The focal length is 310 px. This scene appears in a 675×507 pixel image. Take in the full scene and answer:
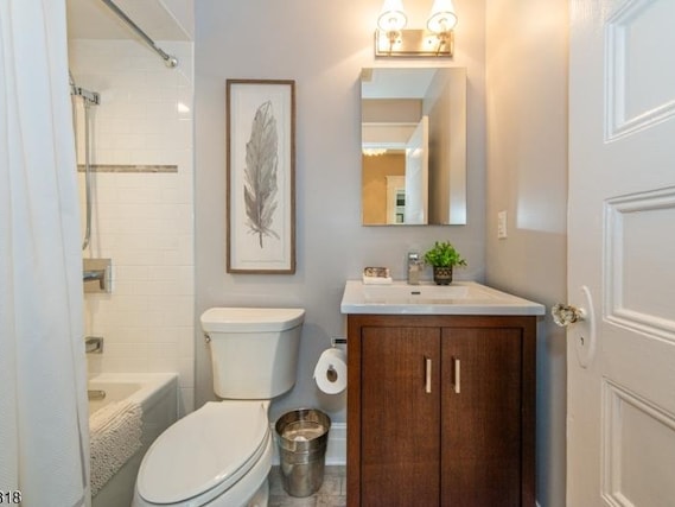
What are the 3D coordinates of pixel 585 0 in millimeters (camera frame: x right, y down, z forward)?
(565, -575, 717)

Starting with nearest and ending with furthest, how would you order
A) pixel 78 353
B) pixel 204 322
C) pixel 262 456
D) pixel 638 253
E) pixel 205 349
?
pixel 638 253
pixel 78 353
pixel 262 456
pixel 204 322
pixel 205 349

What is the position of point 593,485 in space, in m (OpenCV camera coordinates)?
(0.57, 0.52, 0.70)

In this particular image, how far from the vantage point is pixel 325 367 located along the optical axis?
1.28 metres

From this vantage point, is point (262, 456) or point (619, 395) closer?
point (619, 395)

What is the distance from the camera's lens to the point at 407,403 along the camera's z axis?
1.04 metres

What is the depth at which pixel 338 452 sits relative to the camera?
1.60 metres

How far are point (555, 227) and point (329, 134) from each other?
1097 millimetres

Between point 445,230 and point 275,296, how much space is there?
37.3 inches

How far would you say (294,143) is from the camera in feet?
5.25

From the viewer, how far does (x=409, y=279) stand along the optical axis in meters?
1.56

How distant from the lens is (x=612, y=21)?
0.64m

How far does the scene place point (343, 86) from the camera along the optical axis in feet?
5.30

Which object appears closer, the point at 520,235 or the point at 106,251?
the point at 520,235

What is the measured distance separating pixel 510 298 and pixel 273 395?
42.4 inches

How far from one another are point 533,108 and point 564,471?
122 centimetres

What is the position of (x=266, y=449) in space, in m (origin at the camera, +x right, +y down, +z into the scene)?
(-0.25, 0.69, 1.10)

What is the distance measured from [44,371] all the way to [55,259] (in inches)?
9.1

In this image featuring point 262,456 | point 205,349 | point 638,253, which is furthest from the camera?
point 205,349

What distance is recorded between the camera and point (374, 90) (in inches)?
62.7

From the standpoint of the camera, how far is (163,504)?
858 millimetres

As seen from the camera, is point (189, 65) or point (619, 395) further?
point (189, 65)

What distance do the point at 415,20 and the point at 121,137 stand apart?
1.61m
